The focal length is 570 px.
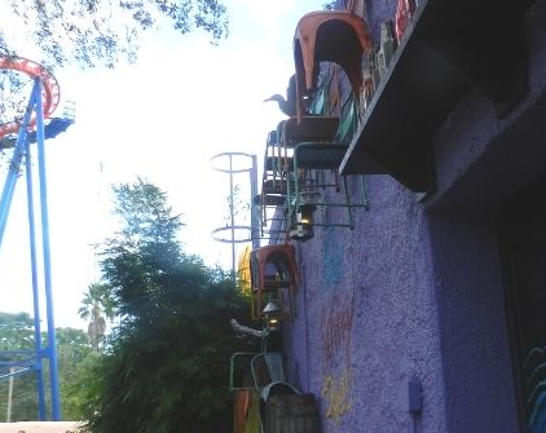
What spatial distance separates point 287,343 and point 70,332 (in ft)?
220

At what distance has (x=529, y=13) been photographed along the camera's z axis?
2.14m

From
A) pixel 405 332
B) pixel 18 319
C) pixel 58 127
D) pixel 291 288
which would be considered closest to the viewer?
pixel 405 332

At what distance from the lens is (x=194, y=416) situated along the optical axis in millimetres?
8629

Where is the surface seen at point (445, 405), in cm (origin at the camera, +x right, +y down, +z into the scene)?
(88, 96, 278)

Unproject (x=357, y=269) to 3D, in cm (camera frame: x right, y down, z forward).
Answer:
(67, 42, 445)

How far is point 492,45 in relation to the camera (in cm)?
220

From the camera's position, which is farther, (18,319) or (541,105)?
(18,319)

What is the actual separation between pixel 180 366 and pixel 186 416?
767 millimetres

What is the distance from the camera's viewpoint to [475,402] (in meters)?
2.82

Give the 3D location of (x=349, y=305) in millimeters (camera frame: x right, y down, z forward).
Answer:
(644, 746, 4700)

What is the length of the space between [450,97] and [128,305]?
775 centimetres

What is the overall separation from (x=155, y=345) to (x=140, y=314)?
683mm

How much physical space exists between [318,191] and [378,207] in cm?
195

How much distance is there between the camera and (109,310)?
9.79 metres

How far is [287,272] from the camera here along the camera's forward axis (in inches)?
303

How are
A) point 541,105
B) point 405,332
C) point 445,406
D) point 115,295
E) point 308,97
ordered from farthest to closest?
point 115,295 → point 308,97 → point 405,332 → point 445,406 → point 541,105

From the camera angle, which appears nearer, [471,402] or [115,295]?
[471,402]

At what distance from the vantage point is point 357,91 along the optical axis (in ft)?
14.6

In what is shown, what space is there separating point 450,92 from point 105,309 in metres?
8.41

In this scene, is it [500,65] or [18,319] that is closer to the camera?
[500,65]

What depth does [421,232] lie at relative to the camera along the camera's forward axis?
3.16m

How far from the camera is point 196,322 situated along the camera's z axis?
9.17 meters
